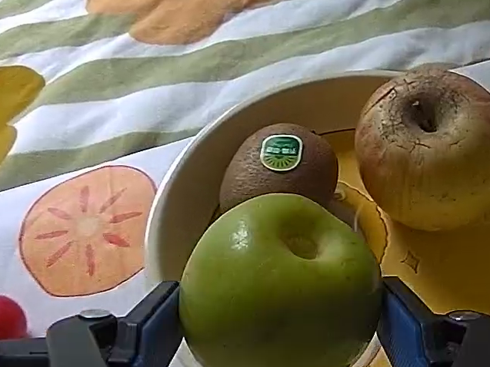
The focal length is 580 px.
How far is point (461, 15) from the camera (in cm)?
69.0
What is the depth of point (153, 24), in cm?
72.6
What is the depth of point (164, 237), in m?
0.24
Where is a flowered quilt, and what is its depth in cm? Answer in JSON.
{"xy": [45, 40], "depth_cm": 72.3}
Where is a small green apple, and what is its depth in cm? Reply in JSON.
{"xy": [280, 286], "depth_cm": 12.2}
